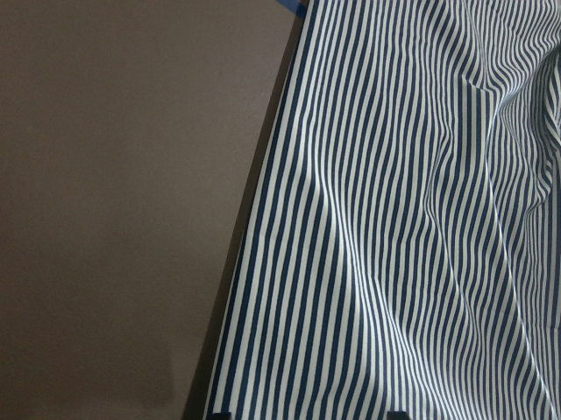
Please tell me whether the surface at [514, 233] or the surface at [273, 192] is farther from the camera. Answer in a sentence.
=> I'd go with the surface at [514, 233].
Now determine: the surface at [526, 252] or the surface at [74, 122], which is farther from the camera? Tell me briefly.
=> the surface at [526, 252]
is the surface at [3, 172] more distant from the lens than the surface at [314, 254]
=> no
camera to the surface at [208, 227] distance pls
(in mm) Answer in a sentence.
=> Its depth is about 192 mm.
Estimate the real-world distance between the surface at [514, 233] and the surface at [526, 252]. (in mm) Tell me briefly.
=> Somewhere around 17 mm.
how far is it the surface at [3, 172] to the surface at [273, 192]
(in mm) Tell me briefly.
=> Close to 116 mm.
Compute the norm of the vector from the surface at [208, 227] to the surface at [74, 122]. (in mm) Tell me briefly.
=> Close to 72 mm.
